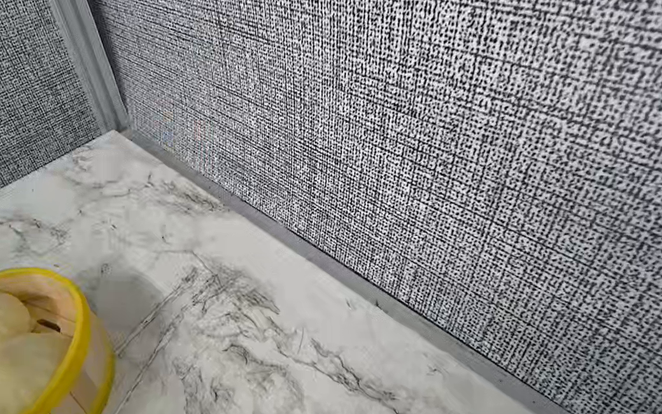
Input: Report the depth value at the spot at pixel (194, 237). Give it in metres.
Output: 0.477 m.
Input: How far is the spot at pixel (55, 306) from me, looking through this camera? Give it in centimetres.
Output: 35.7 cm.
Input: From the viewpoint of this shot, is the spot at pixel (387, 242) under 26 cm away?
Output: No.
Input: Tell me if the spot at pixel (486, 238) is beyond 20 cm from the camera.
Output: Yes.
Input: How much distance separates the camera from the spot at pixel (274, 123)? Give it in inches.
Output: 18.0 in.
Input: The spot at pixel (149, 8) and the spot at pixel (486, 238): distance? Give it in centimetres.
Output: 47.2 cm.
